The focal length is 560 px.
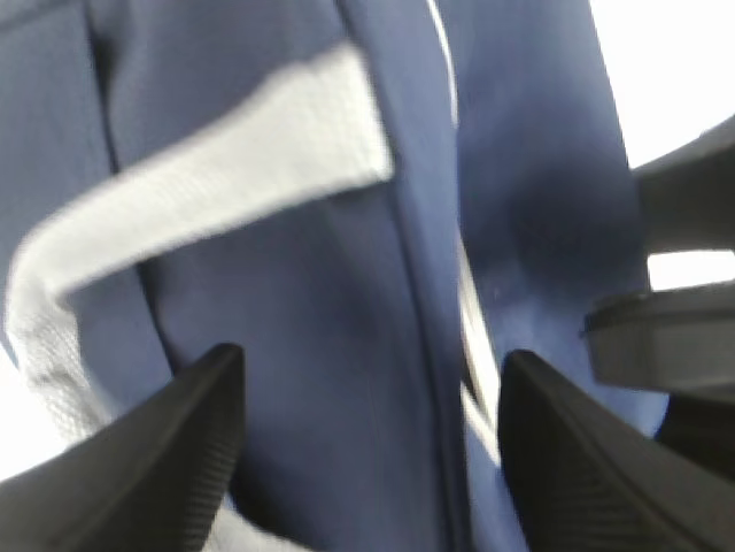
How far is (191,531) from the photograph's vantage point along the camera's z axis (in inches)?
3.54

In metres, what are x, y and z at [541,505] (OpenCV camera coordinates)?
(0.030, 0.043, 0.098)

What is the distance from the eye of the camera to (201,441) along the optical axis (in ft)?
0.306

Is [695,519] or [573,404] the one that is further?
[573,404]

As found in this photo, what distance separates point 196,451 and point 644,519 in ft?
0.211

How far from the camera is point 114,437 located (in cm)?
8.0

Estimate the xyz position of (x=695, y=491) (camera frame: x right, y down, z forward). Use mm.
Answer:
(40, 29, 69)

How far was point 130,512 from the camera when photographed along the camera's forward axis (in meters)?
0.066

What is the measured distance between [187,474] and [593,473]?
0.059m

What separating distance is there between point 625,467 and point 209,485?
0.067 metres

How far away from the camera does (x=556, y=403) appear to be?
94 mm

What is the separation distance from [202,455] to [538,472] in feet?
0.189

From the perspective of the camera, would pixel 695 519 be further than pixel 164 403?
No

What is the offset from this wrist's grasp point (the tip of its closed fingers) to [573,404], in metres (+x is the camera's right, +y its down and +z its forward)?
(0.032, -0.008, -0.027)

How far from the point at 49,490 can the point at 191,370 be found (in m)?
0.038

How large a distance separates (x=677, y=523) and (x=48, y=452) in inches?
10.25

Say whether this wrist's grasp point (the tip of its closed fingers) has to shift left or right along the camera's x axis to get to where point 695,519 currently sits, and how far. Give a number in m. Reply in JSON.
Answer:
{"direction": "right", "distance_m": 0.033}

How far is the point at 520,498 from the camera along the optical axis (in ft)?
0.353

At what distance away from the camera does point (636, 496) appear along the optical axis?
6.8 cm

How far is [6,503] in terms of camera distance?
61 mm

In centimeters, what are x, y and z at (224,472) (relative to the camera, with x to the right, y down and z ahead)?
(-2.7, 4.0, 10.7)

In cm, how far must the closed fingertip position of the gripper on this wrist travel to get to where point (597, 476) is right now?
5.2

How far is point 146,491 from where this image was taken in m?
0.070
